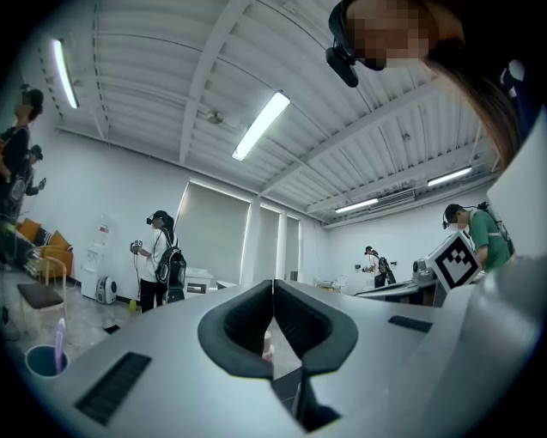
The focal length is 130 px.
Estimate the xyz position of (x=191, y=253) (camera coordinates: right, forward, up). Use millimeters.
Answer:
(-1773, 2504, -761)

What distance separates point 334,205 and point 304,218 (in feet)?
3.783

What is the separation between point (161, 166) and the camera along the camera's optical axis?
228.2cm

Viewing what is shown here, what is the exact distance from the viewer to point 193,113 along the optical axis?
1.460 metres

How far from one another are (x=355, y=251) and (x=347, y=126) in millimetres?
4024

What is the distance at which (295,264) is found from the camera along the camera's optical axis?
4.138 m

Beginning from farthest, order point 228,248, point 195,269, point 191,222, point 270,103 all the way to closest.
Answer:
point 228,248, point 191,222, point 195,269, point 270,103

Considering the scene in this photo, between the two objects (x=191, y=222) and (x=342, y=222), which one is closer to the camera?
(x=191, y=222)

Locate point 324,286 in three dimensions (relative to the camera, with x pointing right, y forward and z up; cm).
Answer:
(110.5, 254.6, -147.8)

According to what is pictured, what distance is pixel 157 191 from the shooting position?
2183 mm

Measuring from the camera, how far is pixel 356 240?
418.3cm

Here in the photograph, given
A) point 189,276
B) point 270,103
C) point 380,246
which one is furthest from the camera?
point 380,246

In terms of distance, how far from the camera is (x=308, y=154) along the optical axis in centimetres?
228.9

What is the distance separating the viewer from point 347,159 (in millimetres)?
2294

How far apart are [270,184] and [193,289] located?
9.207 feet

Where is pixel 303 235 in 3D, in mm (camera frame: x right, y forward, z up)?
(1048, 4433, -586)

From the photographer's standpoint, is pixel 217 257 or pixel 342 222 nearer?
pixel 217 257

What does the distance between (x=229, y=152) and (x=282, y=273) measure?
134.72 inches

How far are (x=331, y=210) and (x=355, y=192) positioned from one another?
51.59 inches

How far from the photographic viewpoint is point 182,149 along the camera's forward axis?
6.637ft

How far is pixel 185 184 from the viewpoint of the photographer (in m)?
2.623

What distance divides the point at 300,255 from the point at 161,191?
4.285 m

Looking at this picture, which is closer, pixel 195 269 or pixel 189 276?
pixel 189 276
